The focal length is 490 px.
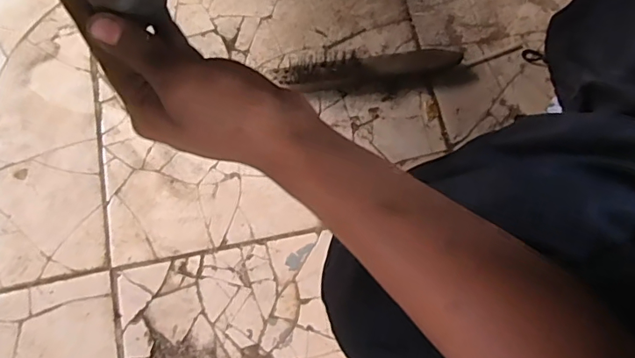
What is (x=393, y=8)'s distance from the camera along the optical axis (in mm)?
634

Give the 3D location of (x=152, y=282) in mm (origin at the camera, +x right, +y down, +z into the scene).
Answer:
(-180, 113, 538)

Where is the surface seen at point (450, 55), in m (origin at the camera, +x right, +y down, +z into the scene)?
(0.160, -0.148, 0.594)

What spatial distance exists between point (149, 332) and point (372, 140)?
32.7cm

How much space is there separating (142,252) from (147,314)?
6.8cm

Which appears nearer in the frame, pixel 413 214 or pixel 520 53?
pixel 413 214

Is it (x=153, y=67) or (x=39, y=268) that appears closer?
(x=153, y=67)

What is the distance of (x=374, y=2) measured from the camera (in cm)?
63.6

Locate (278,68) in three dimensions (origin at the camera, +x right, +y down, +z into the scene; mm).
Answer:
(-47, -134, 594)

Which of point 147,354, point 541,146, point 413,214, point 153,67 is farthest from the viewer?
point 147,354

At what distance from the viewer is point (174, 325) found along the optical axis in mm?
528

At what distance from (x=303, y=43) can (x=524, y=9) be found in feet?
0.935

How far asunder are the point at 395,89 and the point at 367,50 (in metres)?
0.064

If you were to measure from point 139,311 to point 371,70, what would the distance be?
378 mm

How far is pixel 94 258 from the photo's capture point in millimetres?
543

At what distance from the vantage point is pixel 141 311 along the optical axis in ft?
1.735

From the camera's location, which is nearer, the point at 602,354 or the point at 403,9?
the point at 602,354

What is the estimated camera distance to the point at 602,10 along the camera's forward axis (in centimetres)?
48.1

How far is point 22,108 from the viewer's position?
59.4 cm

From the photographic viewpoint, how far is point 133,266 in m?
0.542

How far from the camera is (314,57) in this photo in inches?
23.36

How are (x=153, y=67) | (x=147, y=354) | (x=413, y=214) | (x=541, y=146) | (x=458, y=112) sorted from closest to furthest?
(x=153, y=67) → (x=413, y=214) → (x=541, y=146) → (x=147, y=354) → (x=458, y=112)

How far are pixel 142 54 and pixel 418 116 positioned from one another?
39.7 centimetres
